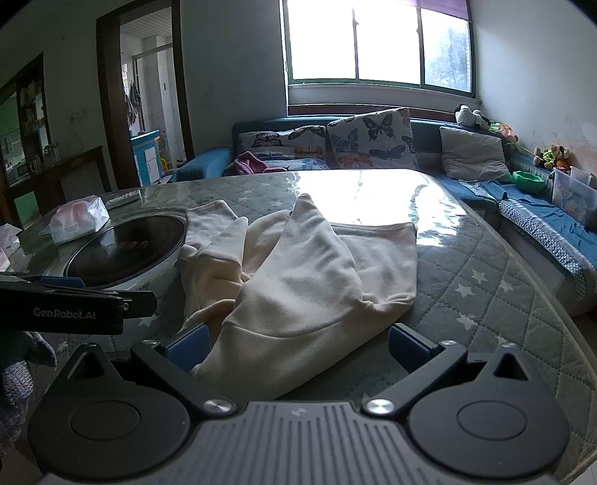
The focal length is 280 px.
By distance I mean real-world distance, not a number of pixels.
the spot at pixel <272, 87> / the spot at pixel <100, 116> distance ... 5.2 feet
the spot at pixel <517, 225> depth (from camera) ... 3.9 feet
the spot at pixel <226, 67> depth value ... 5.5 feet
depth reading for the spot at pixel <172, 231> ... 1.4 feet
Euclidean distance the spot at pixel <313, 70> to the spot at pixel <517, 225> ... 7.5 feet
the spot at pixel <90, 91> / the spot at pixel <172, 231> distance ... 8.2 feet
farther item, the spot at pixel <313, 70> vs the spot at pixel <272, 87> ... The spot at pixel <313, 70>
